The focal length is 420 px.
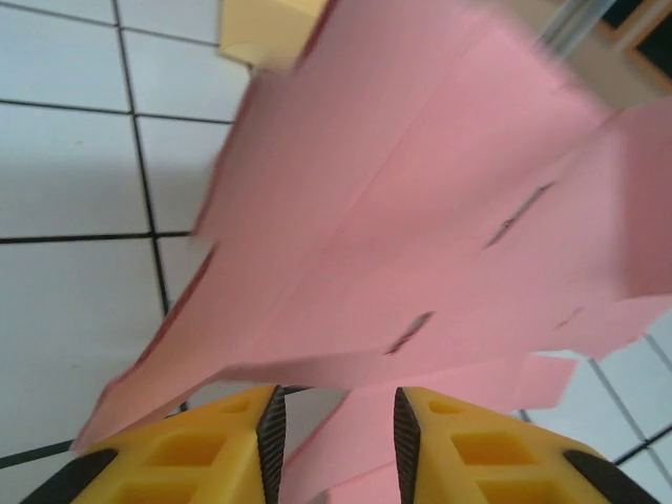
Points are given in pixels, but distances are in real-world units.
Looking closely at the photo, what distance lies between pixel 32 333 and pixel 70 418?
42 millimetres

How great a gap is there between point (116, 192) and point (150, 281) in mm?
62

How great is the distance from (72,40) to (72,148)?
0.108 m

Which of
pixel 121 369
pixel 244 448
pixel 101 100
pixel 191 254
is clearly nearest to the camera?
pixel 244 448

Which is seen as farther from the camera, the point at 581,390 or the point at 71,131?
the point at 581,390

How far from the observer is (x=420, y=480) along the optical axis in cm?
7.1

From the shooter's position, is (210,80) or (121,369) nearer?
(121,369)

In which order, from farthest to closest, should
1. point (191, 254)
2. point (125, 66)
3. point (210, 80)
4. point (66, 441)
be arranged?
1. point (210, 80)
2. point (125, 66)
3. point (191, 254)
4. point (66, 441)

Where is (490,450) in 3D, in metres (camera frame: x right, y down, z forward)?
(0.027, 0.034, 0.071)

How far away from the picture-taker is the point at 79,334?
0.185 m

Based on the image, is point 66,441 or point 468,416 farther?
point 66,441

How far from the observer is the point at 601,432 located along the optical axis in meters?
0.282

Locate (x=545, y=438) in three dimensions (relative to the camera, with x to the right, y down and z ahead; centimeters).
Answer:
(3.4, 3.0, 6.7)

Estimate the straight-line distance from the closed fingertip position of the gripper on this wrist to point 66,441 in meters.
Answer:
0.133

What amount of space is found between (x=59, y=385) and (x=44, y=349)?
18mm

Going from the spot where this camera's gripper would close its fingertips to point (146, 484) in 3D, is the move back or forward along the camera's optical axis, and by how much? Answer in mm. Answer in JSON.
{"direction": "back", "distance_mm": 36}

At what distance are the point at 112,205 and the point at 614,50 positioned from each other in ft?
2.355

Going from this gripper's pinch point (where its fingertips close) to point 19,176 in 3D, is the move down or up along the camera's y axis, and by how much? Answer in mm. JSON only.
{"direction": "up", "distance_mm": 75}

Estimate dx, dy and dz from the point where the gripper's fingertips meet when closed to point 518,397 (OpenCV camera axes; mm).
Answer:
(112, 54, 160)

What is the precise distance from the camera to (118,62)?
297 mm

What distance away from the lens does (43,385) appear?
0.555ft

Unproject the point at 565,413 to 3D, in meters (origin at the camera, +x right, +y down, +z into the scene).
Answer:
(0.157, 0.107, 0.279)

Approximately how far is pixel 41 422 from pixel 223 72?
0.280 m

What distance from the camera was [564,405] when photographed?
0.282 meters

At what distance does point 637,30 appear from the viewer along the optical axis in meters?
0.587

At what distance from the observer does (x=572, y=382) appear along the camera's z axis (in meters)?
0.298

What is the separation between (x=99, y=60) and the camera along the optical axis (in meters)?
0.290
